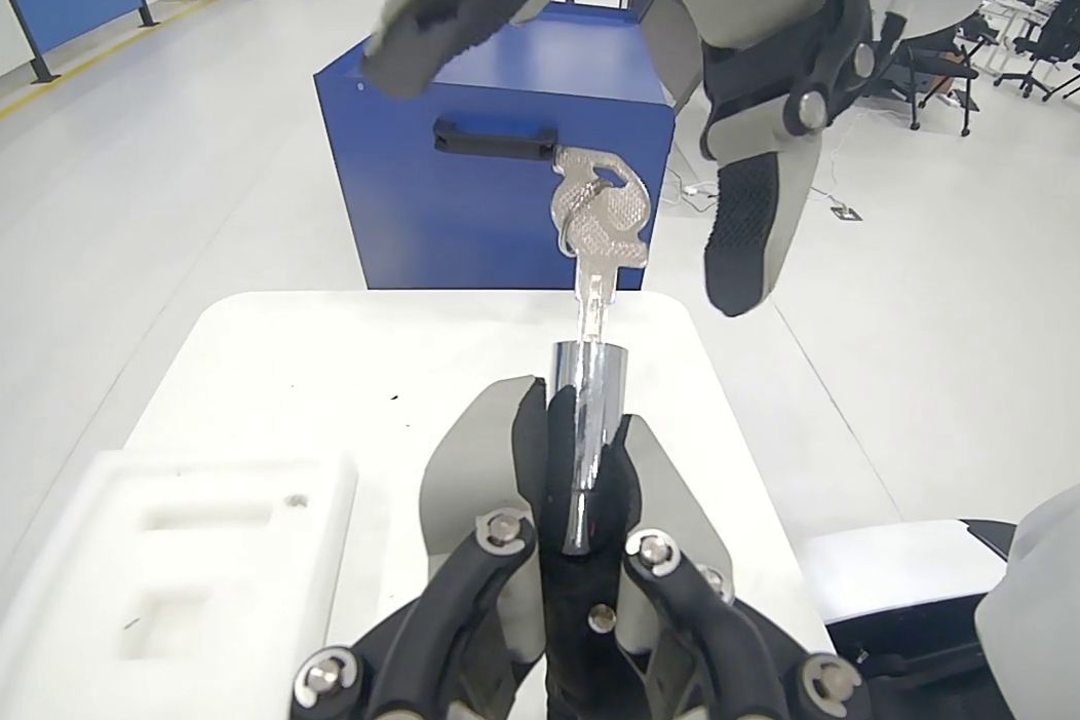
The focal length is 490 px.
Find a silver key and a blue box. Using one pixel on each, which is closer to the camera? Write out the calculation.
Silver key: at (602, 219), depth ~ 12.6 cm
Blue box: at (447, 178), depth ~ 59.5 cm
Depths: 12.6 < 59.5
Answer: silver key
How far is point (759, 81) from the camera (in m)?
0.128
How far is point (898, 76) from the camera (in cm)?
362.6
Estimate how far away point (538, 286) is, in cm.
69.5
